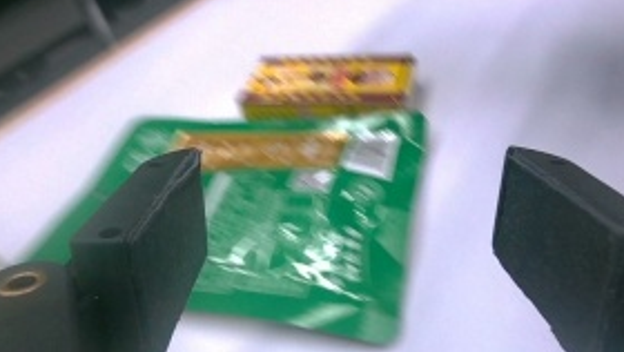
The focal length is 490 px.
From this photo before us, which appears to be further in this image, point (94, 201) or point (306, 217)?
point (94, 201)

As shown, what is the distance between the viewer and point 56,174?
0.37 metres

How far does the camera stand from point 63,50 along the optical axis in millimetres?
2062

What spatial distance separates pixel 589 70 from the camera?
0.35 metres

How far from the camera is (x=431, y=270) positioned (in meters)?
0.25

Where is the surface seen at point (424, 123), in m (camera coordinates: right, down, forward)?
(0.072, -0.033, 0.310)

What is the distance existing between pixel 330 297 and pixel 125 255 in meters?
0.18

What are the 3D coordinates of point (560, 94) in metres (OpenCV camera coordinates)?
(0.172, -0.056, 0.333)

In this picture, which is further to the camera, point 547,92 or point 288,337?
point 547,92

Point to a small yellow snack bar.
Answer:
[328, 85]

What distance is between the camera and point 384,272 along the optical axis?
0.802 feet

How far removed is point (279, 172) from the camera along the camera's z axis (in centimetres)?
30.4

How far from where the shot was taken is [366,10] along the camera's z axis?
1.593 feet

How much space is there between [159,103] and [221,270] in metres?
0.21

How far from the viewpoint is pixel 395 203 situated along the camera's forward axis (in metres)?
0.28

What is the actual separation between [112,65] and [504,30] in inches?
14.80

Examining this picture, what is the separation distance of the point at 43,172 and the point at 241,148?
0.17 meters

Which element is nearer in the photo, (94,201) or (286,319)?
(286,319)
